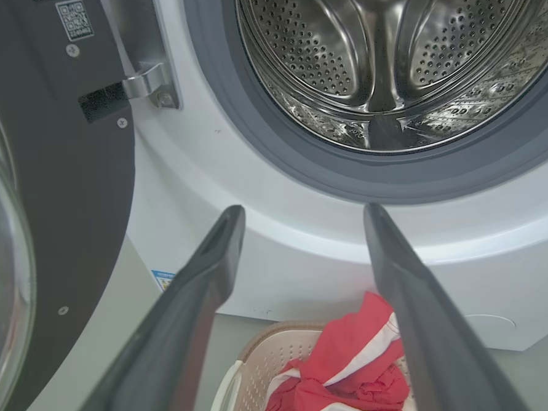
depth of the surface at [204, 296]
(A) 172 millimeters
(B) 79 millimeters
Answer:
B
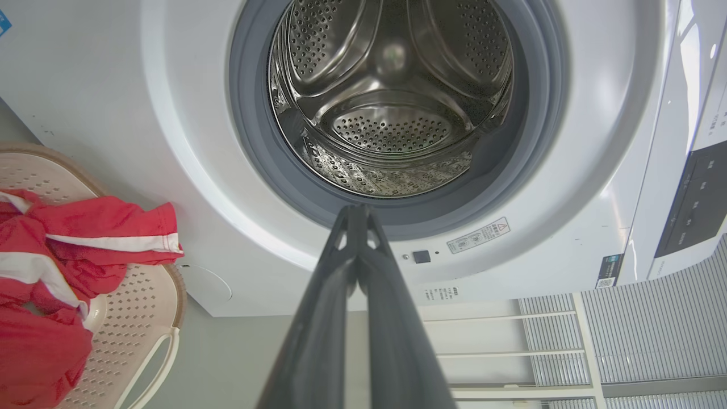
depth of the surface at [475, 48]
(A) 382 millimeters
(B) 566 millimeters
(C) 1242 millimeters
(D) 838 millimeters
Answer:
B
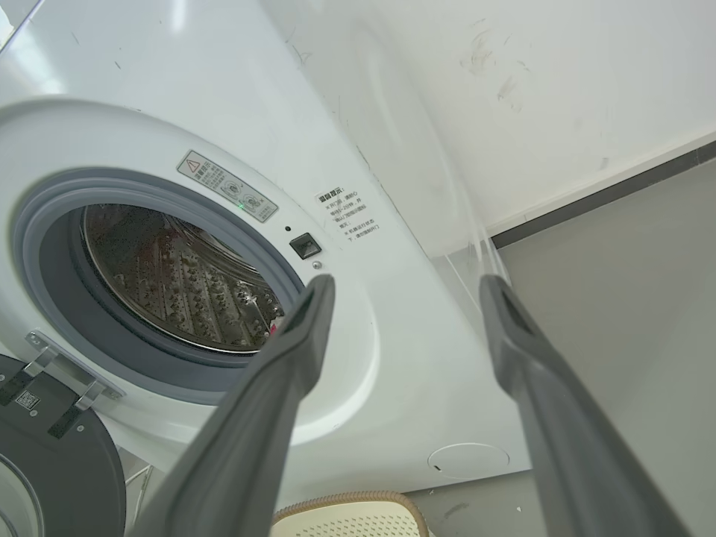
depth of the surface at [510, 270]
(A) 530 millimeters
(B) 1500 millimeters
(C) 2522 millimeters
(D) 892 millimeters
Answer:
D
